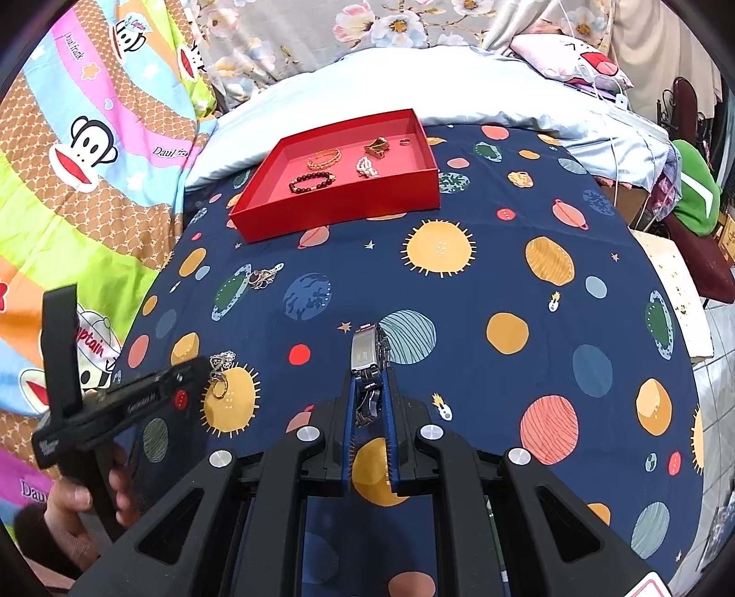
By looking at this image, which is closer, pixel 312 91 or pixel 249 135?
pixel 249 135

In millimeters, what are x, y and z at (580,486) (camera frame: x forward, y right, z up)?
(121, 140, -117)

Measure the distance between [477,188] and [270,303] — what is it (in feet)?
0.872

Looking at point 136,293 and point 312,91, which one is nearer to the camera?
point 136,293

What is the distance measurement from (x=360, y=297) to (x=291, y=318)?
0.214 ft

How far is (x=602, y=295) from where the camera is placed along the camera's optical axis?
0.191m

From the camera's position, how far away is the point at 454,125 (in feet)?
1.308

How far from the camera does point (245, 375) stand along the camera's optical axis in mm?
228

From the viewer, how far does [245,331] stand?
0.257 m

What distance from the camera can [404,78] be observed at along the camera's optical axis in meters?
0.595

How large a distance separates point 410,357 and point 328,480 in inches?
5.79

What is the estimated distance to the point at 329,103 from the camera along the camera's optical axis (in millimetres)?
540

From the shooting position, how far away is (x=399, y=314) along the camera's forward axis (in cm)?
22.9

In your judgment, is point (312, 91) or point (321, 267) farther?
point (312, 91)

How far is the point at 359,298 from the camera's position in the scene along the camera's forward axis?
248mm

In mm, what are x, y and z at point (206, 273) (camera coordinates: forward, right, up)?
(326, -212, 46)

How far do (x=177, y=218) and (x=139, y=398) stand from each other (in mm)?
490
